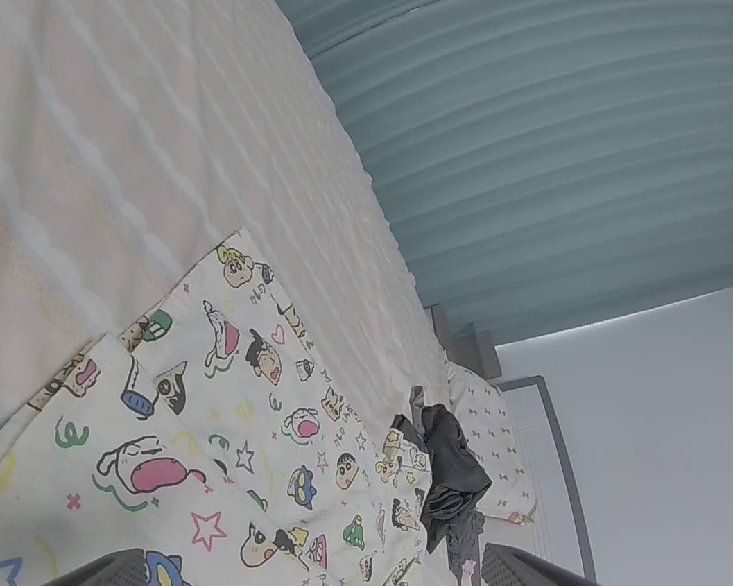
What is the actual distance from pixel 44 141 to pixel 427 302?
184.8cm

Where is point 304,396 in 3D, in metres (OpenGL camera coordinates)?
(-0.065, -0.108, -0.365)

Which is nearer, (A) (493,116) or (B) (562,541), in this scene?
(B) (562,541)

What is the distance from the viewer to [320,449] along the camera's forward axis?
0.360m

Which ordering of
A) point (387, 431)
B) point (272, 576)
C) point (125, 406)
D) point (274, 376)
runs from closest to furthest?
point (125, 406) < point (272, 576) < point (274, 376) < point (387, 431)

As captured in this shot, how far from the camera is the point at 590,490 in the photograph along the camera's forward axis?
119.9 centimetres

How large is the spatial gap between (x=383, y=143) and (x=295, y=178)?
0.991 m

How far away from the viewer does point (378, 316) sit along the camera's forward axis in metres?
0.751

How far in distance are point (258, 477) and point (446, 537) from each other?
778 millimetres

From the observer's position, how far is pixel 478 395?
4.914ft

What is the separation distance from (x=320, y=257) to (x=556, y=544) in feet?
4.398

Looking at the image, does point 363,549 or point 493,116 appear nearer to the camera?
point 363,549

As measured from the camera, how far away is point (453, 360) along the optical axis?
176.3 cm

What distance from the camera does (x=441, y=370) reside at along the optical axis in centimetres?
139.9

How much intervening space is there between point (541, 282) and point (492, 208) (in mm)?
508

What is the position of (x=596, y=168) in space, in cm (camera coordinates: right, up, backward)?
(98.0, 56.6, -143.7)

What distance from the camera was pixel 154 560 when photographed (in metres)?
0.125

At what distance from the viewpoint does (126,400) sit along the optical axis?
0.155m

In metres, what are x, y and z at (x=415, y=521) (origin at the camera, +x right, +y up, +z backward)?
(0.084, -0.338, -0.474)

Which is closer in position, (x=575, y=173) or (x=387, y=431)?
(x=387, y=431)

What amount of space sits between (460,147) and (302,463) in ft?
4.686

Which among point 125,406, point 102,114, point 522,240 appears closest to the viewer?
point 125,406

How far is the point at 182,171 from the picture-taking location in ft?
0.969
